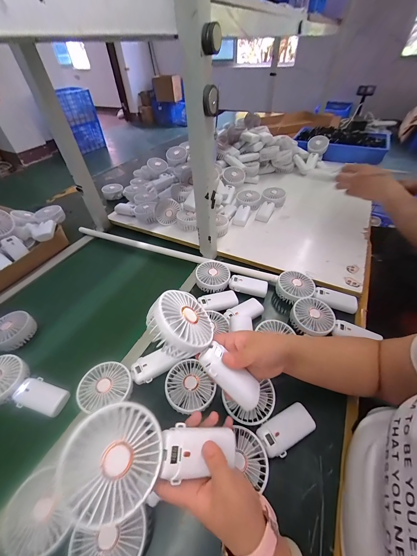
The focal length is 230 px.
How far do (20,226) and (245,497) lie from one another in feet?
2.86

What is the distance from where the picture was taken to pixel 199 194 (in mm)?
514

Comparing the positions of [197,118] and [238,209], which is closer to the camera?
[197,118]

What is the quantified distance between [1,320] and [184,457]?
52.2cm

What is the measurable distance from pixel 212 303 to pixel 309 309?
0.699 ft

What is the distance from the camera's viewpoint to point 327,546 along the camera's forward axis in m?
0.29

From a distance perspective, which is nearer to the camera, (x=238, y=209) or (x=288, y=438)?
(x=288, y=438)

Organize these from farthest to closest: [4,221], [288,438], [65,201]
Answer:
[65,201] → [4,221] → [288,438]

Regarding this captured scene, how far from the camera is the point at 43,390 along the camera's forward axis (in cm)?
42.4

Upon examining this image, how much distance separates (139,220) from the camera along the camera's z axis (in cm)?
76.9

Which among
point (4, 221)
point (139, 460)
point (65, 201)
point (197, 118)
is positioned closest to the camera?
point (139, 460)

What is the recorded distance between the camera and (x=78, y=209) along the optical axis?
104.6 cm

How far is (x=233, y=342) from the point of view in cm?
31.3

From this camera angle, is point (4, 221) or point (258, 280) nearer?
point (258, 280)

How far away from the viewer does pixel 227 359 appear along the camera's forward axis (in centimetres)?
29.0

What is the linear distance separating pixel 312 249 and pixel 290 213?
162mm

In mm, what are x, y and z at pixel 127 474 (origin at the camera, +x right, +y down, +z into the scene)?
(-72, 175, 200)

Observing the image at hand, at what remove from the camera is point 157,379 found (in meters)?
0.43

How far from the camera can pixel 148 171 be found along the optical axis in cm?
95.7

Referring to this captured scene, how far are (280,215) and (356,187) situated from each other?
226 mm

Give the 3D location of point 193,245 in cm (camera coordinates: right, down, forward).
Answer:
(-4.5, -10.1, 70.0)

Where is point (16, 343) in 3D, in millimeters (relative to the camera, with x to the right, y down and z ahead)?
(-423, 144, 496)

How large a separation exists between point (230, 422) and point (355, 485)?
0.677 feet
